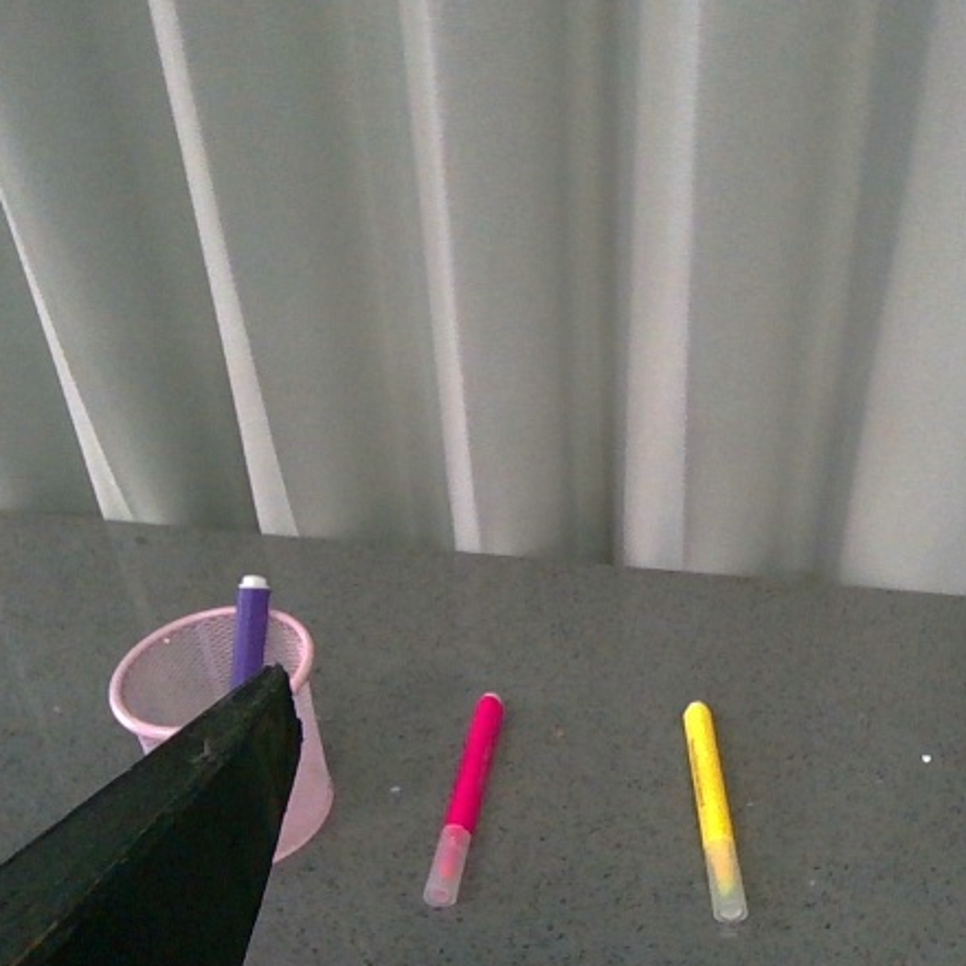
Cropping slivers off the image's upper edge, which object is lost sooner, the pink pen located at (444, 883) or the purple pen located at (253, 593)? the purple pen
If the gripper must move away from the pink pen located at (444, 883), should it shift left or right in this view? right
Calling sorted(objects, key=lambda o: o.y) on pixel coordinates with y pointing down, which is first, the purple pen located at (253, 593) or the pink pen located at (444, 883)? the purple pen
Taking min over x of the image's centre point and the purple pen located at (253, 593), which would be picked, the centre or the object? the object
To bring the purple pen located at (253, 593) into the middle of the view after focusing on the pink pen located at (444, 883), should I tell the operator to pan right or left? left
